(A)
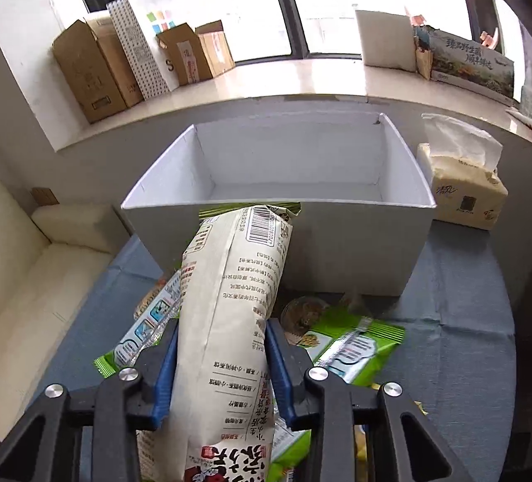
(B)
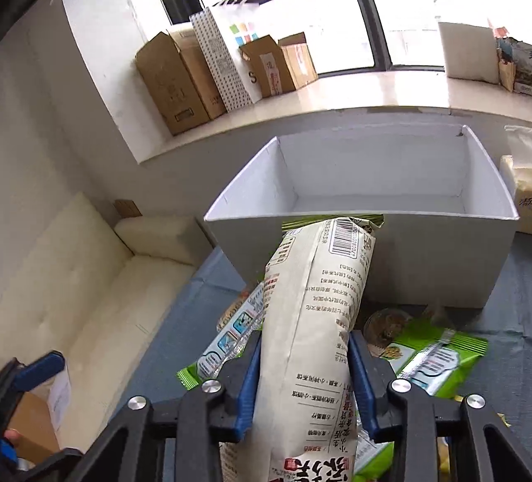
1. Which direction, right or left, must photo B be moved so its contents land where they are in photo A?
left
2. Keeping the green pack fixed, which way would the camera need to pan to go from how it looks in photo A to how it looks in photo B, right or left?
left
